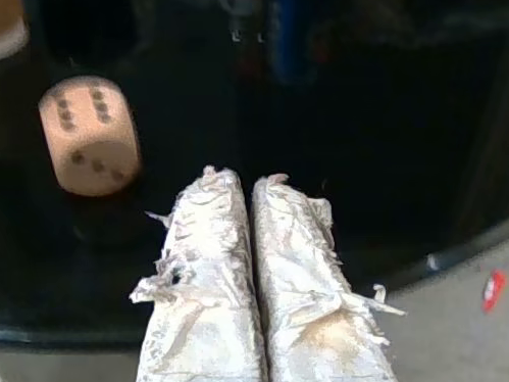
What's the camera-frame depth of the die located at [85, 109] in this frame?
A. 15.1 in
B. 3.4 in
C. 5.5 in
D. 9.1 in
A. 15.1 in
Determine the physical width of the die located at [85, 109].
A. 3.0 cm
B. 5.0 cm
B. 5.0 cm
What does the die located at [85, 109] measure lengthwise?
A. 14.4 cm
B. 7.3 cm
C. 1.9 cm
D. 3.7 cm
B. 7.3 cm
